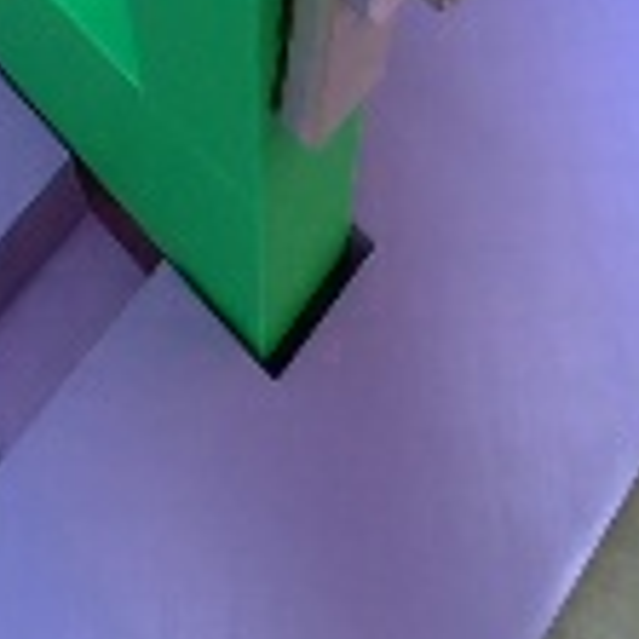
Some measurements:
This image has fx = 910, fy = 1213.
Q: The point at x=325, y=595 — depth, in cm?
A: Depth: 18.2 cm.
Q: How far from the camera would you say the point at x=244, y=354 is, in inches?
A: Depth: 7.9 in.
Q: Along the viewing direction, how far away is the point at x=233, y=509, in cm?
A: The depth is 18.8 cm.
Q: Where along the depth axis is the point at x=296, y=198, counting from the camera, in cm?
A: Looks like 16.9 cm.
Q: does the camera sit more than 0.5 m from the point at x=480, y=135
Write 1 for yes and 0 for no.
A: 0
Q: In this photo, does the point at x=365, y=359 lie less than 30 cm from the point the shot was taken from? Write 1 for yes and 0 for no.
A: 1
